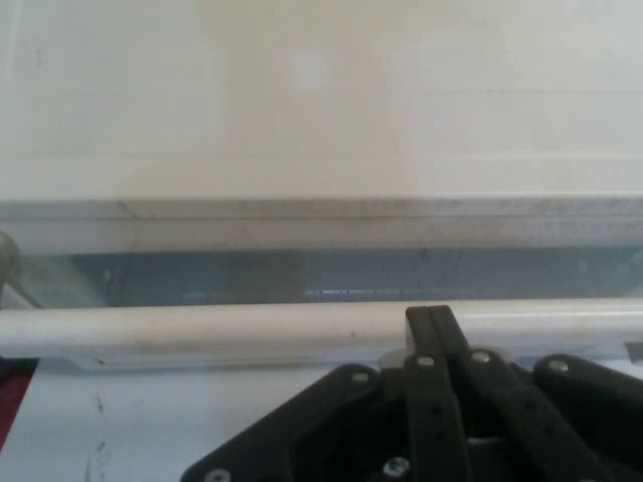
(1) Does the photo show a handle? (Y/N)
Solution: Y
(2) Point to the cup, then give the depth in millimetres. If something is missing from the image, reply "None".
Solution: None
(3) Say the depth of the point at column 379, row 122. (Unit: millimetres)
Solution: 265 millimeters
(4) Range to the point at column 504, row 380 in millimetres?
Solution: 129 millimeters
